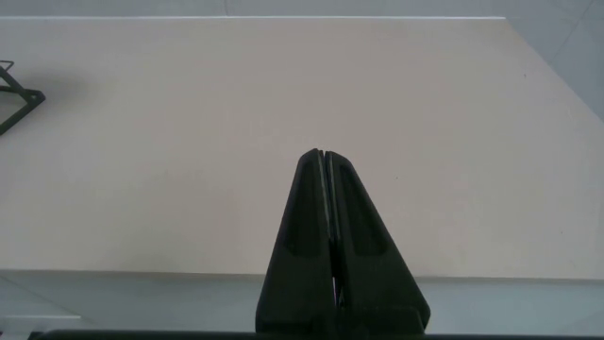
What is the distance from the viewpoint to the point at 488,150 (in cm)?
43.2

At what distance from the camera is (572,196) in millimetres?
378

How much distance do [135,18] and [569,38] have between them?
1019 mm

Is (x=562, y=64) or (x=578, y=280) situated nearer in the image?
(x=578, y=280)

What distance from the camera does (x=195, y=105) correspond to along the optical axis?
1.639 ft

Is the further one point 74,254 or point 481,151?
point 481,151

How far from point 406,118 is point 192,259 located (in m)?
0.36

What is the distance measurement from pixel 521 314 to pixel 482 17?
63.2 centimetres

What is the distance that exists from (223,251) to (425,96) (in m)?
0.40

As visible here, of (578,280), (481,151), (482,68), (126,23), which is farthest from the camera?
(126,23)

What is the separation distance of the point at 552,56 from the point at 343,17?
0.54 metres

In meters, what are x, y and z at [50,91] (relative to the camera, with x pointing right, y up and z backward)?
(-0.433, 0.133, -0.523)

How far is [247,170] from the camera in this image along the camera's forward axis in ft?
1.36

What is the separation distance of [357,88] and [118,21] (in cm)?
57.0

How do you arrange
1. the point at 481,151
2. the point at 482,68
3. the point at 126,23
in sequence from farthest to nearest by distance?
the point at 126,23 → the point at 482,68 → the point at 481,151

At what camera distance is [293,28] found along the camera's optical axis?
0.67 meters

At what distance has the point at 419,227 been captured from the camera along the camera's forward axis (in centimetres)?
35.6

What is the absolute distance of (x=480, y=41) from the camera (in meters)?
0.64

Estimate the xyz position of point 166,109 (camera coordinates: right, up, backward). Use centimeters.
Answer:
(-21.8, 9.6, -49.2)

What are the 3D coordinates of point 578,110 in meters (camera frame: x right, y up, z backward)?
(0.437, 0.091, -0.483)

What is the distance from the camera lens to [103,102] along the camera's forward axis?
503 millimetres

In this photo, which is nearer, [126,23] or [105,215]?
[105,215]

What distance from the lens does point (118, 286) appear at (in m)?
0.36
